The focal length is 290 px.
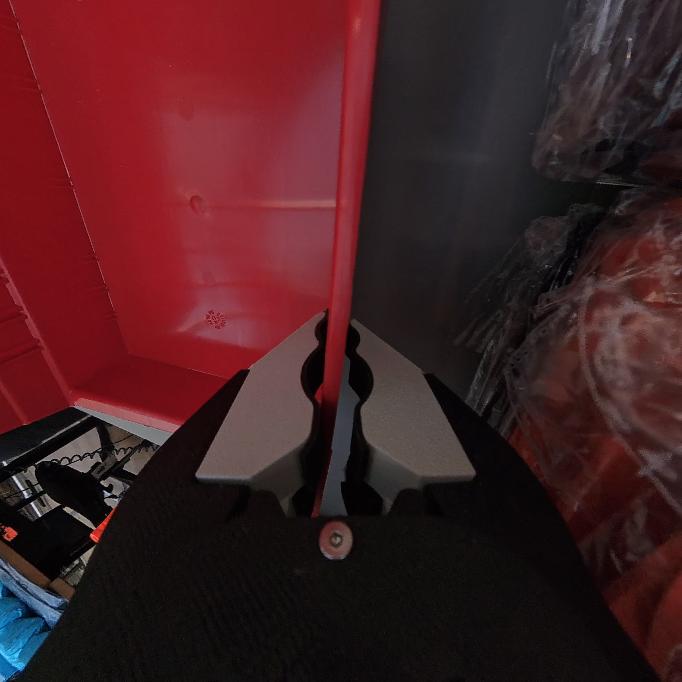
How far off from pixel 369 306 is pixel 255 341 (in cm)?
8.7

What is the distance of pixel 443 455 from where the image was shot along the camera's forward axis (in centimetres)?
6.8

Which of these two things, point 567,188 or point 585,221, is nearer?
point 585,221

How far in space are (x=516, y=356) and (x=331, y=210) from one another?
0.357 ft

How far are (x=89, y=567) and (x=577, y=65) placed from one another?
0.453 ft

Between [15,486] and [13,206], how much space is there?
2982 mm

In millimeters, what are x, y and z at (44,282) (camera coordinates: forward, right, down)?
(182, -189, -37)

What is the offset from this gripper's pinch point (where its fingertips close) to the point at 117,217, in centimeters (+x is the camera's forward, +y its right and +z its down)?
(3.3, -14.4, -6.7)

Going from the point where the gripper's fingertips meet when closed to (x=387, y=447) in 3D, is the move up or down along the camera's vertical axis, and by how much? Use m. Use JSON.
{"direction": "down", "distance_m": 0.039}

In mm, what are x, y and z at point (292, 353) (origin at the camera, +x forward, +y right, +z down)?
(104, -17, 5)

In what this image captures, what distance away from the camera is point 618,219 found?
2.86 inches

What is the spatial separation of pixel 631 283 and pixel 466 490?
59 millimetres

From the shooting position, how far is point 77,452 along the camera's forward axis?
2.755 m

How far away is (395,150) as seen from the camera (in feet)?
0.555

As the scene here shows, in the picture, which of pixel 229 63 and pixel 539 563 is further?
pixel 229 63

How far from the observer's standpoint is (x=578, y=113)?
6.2cm

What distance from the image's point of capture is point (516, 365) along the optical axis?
10.7 centimetres

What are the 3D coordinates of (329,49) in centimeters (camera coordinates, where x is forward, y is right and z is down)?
(12.0, -0.5, -12.2)

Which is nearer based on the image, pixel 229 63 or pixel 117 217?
pixel 229 63

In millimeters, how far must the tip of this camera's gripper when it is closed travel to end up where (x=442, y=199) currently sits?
96

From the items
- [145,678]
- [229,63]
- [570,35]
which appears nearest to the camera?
[145,678]

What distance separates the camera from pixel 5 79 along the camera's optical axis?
0.486 feet

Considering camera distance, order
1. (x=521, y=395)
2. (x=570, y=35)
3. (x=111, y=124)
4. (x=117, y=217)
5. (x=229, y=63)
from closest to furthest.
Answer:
(x=570, y=35)
(x=521, y=395)
(x=229, y=63)
(x=111, y=124)
(x=117, y=217)

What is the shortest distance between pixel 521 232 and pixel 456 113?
0.072m

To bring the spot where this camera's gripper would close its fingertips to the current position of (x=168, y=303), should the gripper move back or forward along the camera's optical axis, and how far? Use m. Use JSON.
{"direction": "forward", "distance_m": 0.055}

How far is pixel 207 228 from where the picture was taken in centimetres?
17.4

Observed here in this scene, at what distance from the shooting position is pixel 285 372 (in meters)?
0.095
